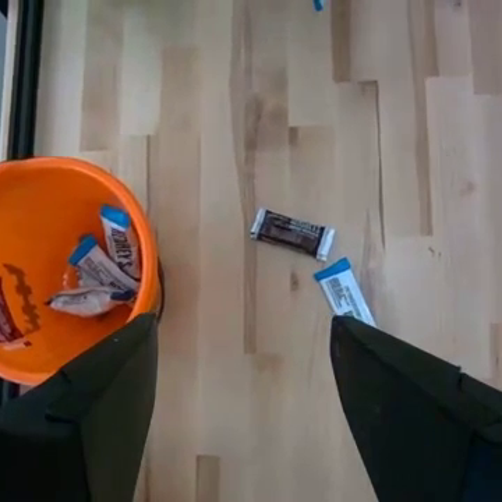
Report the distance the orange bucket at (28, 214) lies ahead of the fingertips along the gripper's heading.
Roughly 28.5 cm.

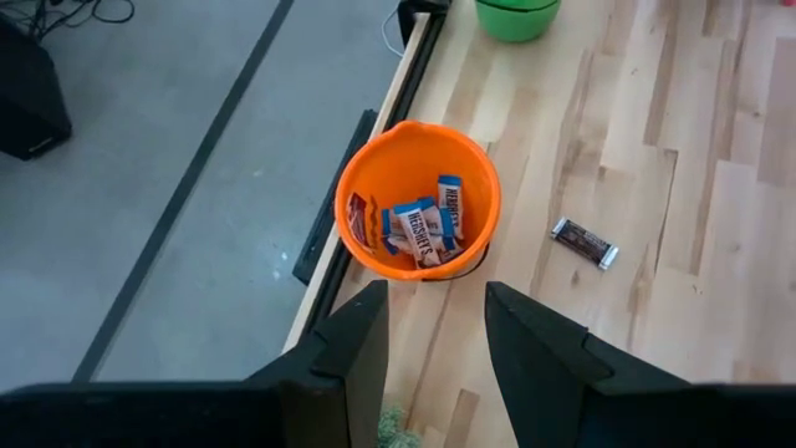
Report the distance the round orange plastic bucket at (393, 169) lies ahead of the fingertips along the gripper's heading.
Roughly 37.8 cm.

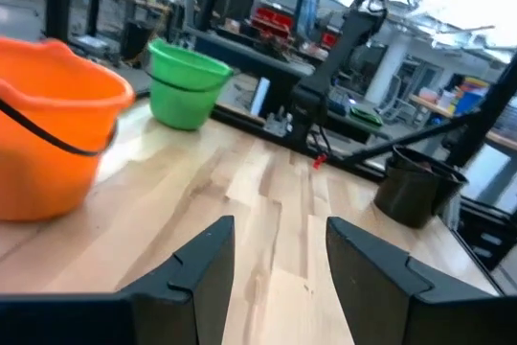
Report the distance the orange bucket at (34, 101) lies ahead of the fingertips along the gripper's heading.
Roughly 11.9 cm.

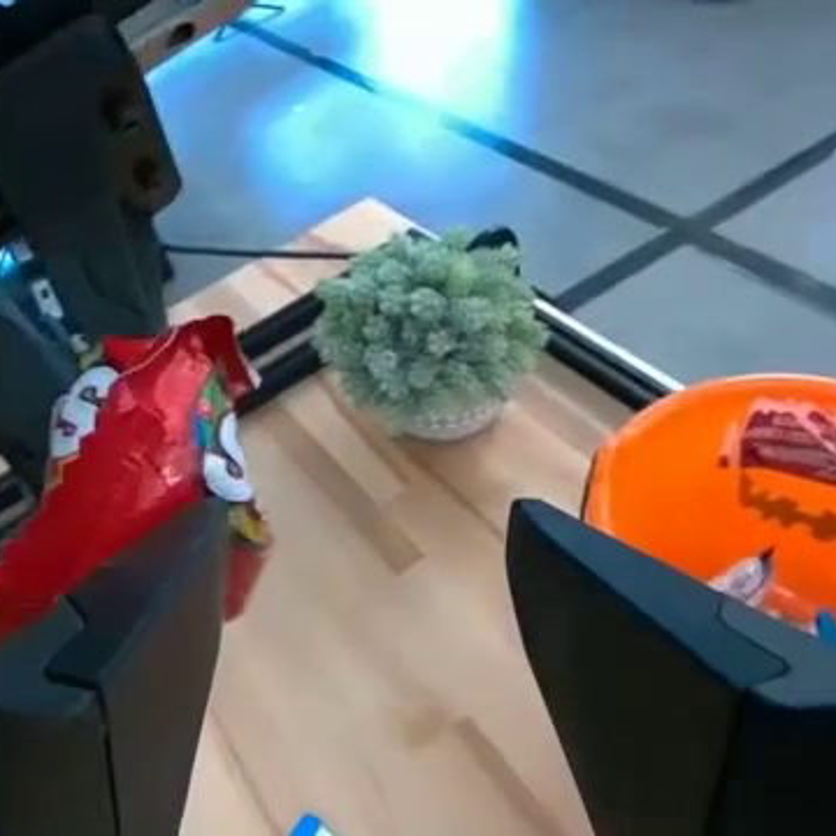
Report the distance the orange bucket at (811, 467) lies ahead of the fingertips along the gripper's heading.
Roughly 24.5 cm.

